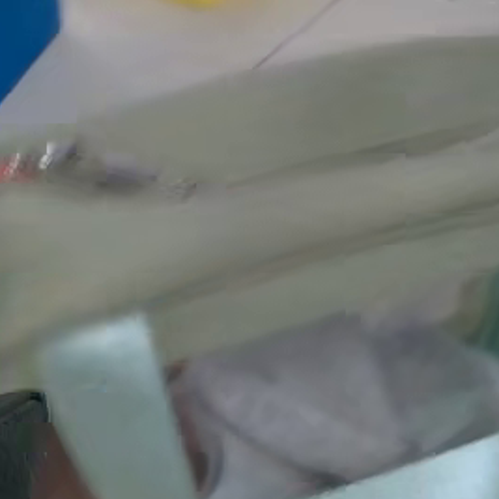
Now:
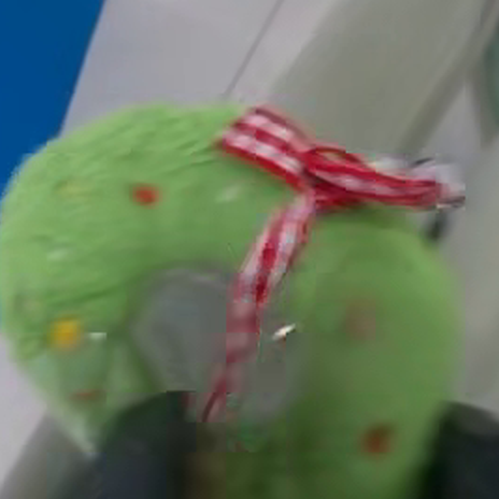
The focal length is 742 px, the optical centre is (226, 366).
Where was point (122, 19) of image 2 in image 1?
[61, 66]
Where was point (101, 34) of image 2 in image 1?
[37, 72]
